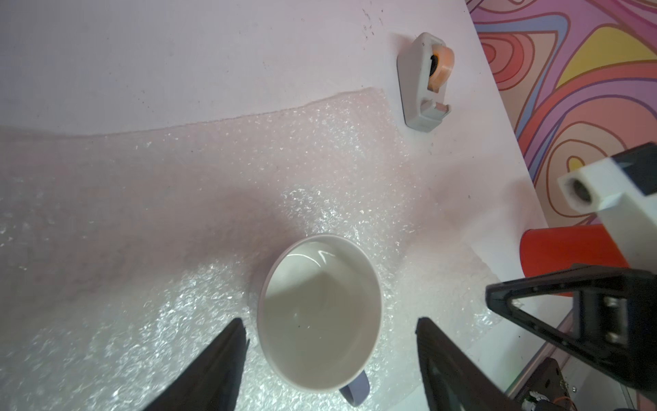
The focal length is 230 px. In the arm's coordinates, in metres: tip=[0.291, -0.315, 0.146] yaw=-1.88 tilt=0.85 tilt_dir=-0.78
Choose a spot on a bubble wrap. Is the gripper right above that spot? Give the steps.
Bubble wrap: at (177, 185)
Spot straight below the gripper: (264, 298)
Offset right in the picture ≈ -0.077 m
Offset up in the picture ≈ 0.088 m
Picture right, in the arm's axes = (cos(yaw), sin(yaw)) = (cos(-1.88), sin(-1.88)) = (-0.304, -0.953)
Picture up, in the arm's axes = (-sin(yaw), cos(yaw)) = (0.953, -0.304)
Move = offset right × picture right + offset up × picture up = -0.077 × (-0.304, -0.953) + 0.088 × (0.953, -0.304) = (0.107, 0.047) m
Target = tip + move = (0.291, -0.315) + (0.107, 0.047) = (0.398, -0.268) m
Length of the move = √(0.107² + 0.047²) = 0.117 m
Lined up (within 0.02 m)? 0.117 ≥ 0.02, so no
